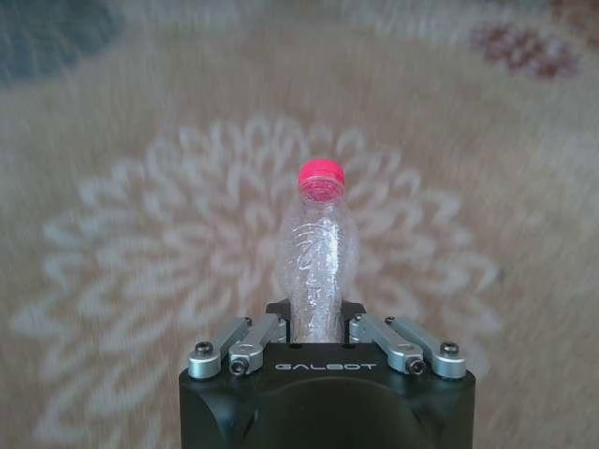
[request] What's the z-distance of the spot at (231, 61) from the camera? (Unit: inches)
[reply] 23.2 in
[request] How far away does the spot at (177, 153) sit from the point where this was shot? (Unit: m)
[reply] 0.444 m
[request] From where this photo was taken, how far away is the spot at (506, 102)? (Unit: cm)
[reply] 57.3 cm
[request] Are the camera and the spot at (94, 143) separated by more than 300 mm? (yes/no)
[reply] Yes
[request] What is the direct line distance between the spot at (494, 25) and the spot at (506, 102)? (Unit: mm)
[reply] 302 mm
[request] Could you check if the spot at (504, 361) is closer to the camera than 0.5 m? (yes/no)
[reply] Yes
